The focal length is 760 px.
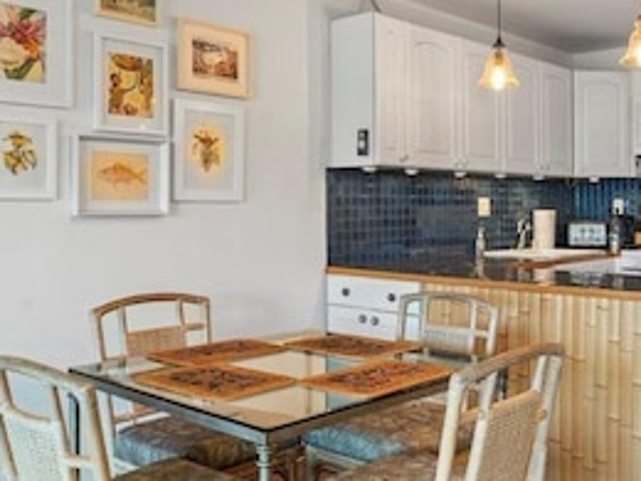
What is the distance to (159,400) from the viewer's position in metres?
1.91

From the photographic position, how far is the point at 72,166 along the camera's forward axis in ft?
9.66

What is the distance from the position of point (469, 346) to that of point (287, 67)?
1707mm

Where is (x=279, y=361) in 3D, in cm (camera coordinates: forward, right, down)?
(228, -11, 35)

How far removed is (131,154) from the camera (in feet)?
10.2

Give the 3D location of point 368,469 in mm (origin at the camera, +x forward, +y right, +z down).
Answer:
(2006, 136, 601)

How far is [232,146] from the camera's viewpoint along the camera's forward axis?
11.2ft

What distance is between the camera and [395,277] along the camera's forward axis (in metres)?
3.43

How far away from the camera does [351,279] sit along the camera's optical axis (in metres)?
3.68

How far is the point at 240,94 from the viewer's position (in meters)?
3.43

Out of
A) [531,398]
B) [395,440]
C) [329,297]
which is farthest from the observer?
[329,297]

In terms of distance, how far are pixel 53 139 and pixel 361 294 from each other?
149cm

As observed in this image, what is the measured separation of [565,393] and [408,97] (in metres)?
1.71

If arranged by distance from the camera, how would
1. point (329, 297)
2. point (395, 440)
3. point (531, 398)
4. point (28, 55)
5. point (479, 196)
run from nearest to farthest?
point (531, 398) < point (395, 440) < point (28, 55) < point (329, 297) < point (479, 196)

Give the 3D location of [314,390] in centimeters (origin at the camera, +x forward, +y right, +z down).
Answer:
(194, 0, 38)

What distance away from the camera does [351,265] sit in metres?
3.82

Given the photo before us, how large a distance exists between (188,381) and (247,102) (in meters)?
1.74

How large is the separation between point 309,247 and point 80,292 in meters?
1.14

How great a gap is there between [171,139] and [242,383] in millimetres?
1495

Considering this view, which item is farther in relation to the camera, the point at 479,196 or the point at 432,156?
the point at 479,196

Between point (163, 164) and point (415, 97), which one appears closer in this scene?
point (163, 164)

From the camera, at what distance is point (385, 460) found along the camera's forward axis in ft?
6.82

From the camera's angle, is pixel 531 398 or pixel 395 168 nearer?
pixel 531 398
